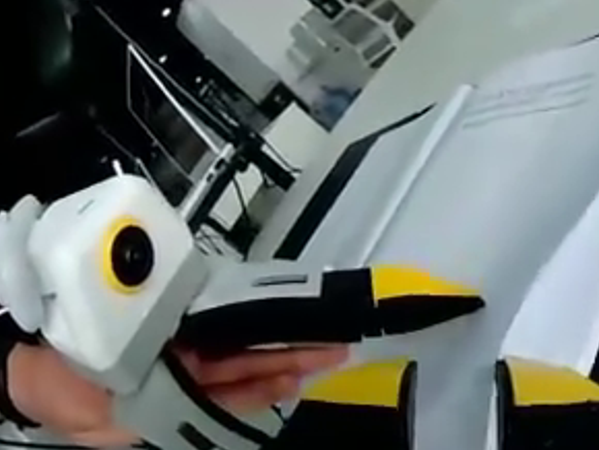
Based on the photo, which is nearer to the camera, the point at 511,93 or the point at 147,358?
the point at 147,358

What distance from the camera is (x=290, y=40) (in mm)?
4475

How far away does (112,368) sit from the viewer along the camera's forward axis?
0.480 feet

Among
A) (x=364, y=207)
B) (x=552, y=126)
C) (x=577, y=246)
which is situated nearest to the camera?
(x=577, y=246)

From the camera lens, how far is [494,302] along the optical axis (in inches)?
6.64

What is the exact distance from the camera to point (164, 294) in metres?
0.171

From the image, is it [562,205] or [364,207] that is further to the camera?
[364,207]

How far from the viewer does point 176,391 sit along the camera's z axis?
161 millimetres

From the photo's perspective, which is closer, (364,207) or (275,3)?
(364,207)

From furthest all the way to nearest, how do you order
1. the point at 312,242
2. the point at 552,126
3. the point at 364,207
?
the point at 312,242
the point at 364,207
the point at 552,126

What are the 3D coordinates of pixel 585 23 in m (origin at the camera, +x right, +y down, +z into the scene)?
(0.214, -0.158, 0.259)

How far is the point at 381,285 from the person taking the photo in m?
0.183

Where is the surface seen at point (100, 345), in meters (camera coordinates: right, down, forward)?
(-0.075, 0.044, 0.143)

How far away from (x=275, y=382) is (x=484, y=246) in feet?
0.416

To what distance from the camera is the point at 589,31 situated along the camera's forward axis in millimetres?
245

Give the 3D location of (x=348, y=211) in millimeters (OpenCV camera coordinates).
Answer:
(48, -13, 427)

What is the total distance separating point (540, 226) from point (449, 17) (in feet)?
2.103

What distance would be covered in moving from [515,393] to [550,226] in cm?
10.6

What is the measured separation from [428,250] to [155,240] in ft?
0.485

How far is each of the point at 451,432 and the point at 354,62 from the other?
3801 mm

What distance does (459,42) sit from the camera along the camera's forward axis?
1.664 ft

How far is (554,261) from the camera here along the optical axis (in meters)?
0.151

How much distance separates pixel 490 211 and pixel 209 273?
145 millimetres
